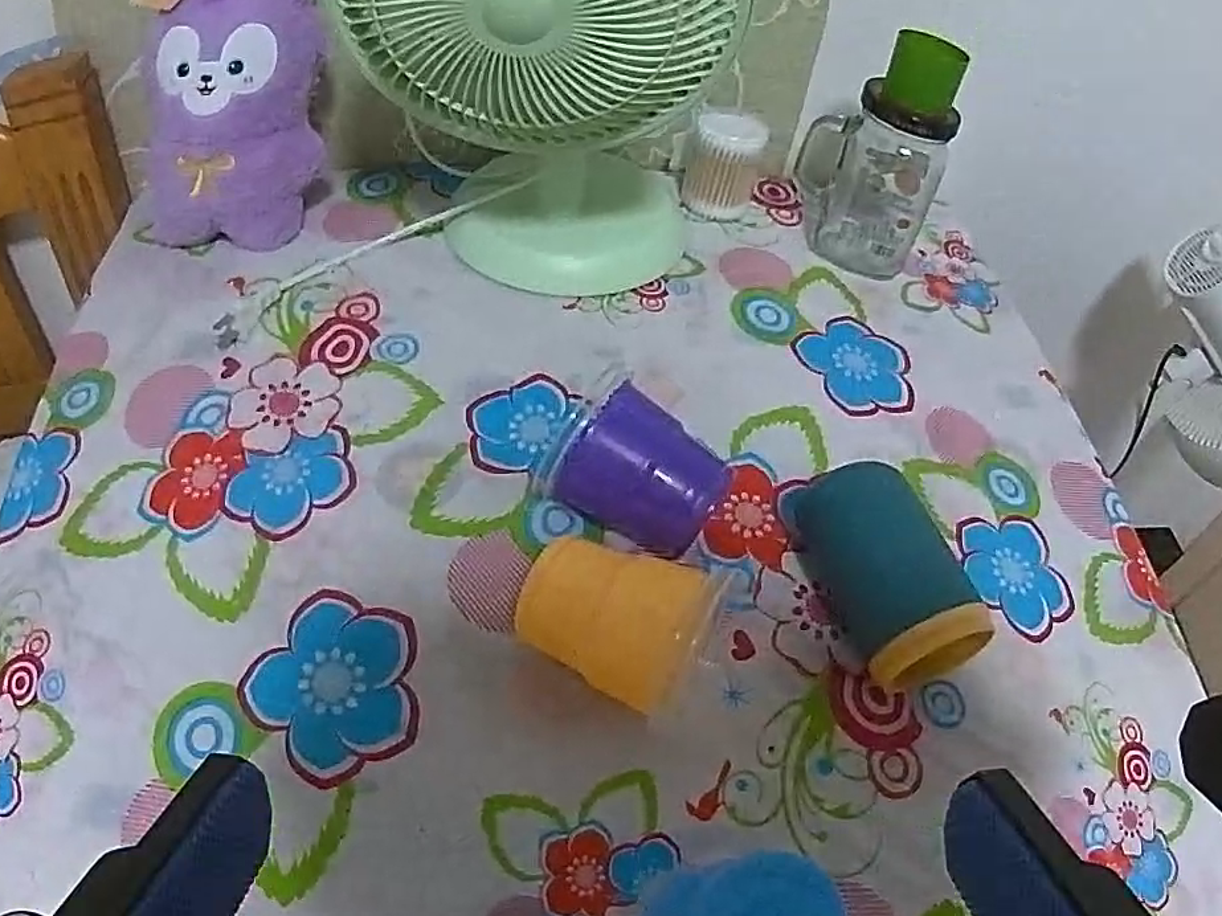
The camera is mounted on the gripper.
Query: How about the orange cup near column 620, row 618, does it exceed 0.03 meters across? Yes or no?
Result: yes
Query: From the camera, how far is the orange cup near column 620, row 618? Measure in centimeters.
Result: That's 33.0 centimeters.
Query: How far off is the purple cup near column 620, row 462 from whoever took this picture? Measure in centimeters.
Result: It's about 37.6 centimeters away.
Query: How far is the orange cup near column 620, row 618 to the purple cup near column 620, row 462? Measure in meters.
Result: That's roughly 0.081 meters.
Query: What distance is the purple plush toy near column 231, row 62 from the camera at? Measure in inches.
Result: Looks like 16.9 inches.
